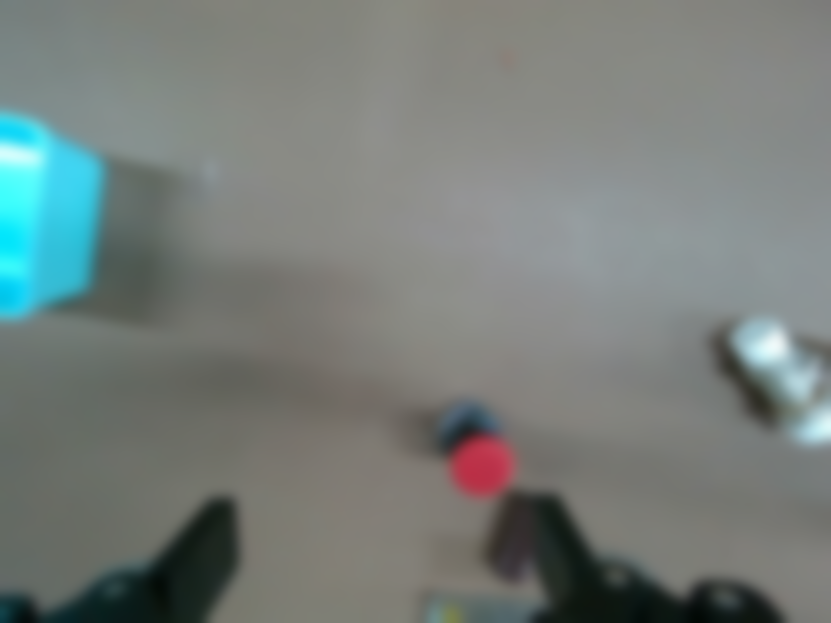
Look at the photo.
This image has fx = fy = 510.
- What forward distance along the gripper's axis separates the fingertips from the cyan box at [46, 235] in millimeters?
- About 127 mm along the axis.
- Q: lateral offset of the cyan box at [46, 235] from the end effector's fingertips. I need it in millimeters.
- Something like 201 mm to the left.
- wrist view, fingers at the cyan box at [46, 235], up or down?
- It has to go up to point at the cyan box at [46, 235].
